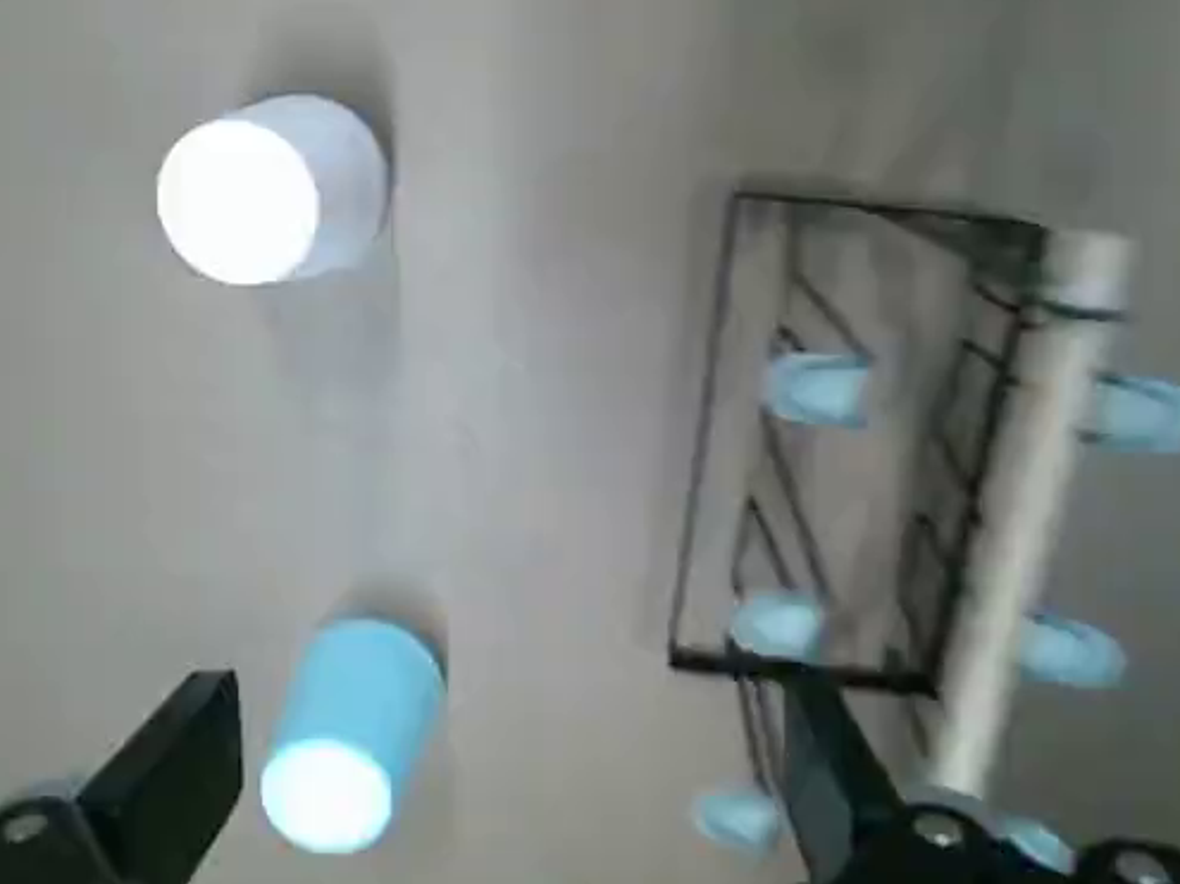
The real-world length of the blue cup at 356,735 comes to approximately 10.7 centimeters.
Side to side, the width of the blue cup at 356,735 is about 6.5 centimeters.
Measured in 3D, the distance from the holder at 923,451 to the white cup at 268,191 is 30.7 centimeters.
